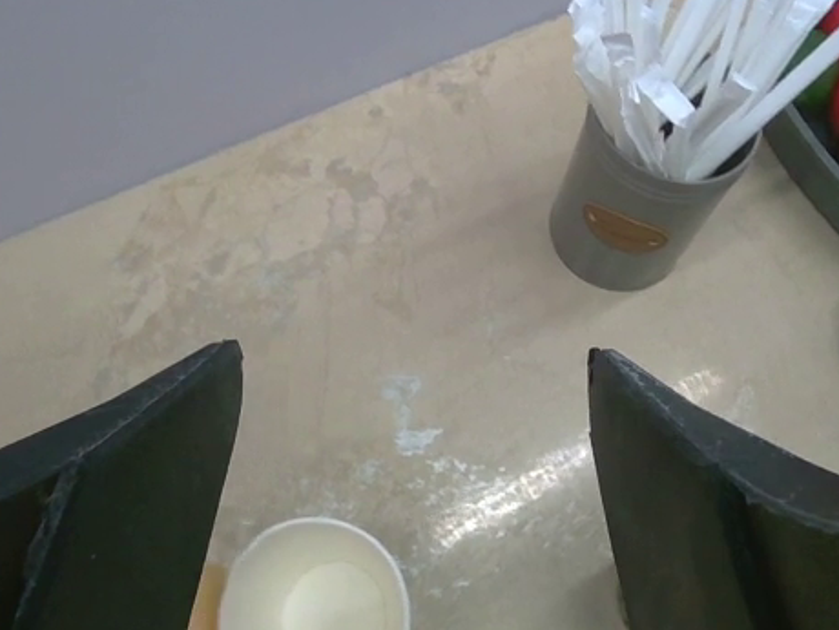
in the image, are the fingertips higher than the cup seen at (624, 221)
no

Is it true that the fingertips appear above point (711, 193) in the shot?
no

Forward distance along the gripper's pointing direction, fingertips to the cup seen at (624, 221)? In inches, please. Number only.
9.2

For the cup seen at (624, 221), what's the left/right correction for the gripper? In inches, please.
right by 4.8

